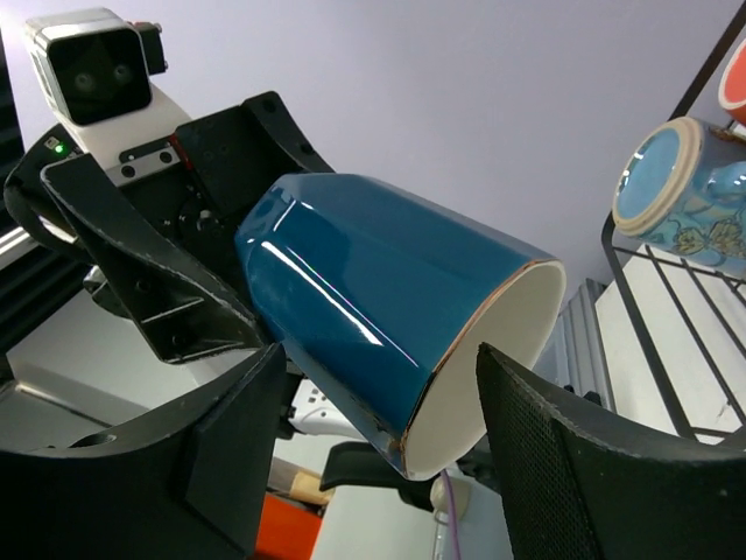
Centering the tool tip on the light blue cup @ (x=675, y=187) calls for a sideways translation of 17.6 cm to the right.
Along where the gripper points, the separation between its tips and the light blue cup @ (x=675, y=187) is 13.8 cm.
